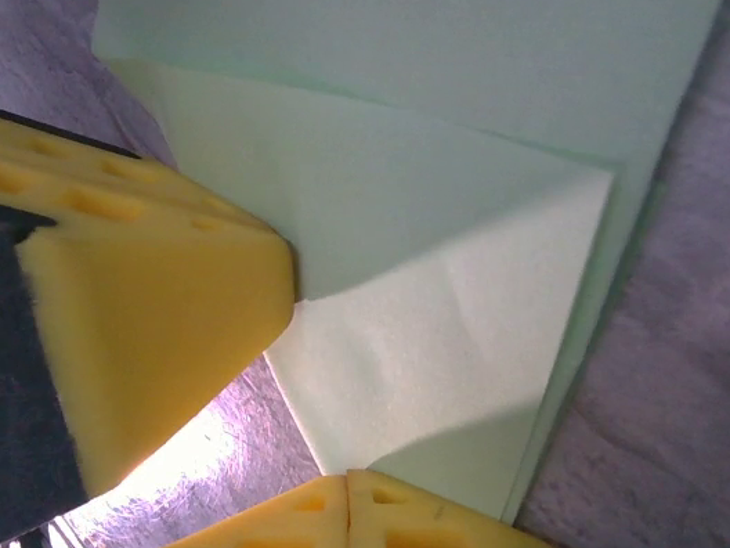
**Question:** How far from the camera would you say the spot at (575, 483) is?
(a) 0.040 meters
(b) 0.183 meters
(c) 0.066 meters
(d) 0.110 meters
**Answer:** c

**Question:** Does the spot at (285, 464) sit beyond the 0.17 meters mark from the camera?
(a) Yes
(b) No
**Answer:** b

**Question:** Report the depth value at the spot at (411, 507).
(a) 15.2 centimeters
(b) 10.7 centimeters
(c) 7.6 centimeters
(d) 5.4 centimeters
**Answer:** c

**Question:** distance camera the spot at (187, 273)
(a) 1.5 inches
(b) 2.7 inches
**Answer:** b

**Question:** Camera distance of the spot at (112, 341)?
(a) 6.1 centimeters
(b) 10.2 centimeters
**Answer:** a

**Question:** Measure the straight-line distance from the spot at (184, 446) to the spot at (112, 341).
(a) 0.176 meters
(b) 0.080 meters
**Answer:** b

